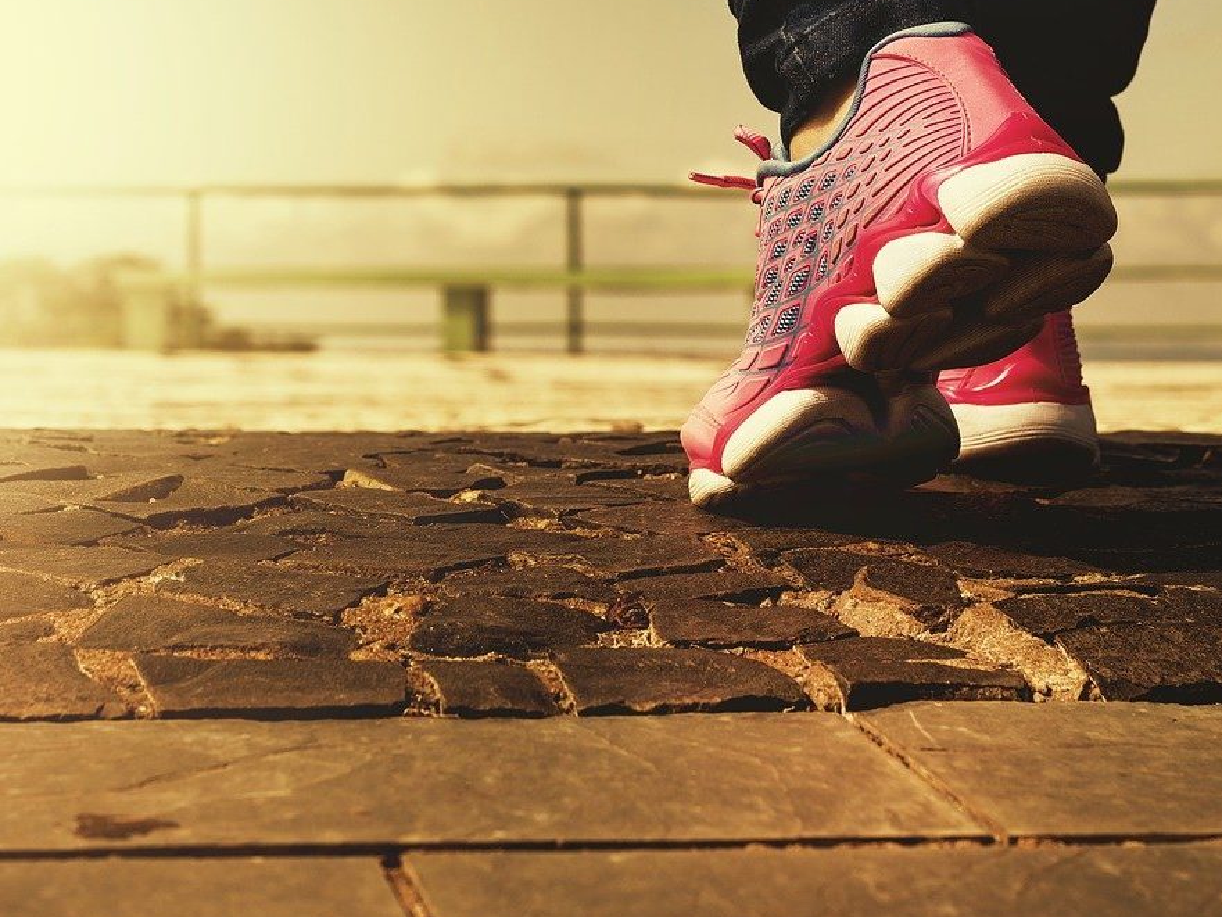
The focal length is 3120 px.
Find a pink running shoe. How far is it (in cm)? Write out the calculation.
Pixel: (896, 271)
Opposite edges: (719, 502), (1017, 93)
Span in pixels = sqrt((1017 - 719)^2 + (502 - 93)^2) = 506 px
Real span ≈ 22.0 cm
Depth = focal length * real span / span in pixels = 3120 * 22.0 / 506 = 135.7 cm
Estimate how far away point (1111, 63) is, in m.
1.624
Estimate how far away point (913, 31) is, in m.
1.376
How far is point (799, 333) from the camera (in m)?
1.414
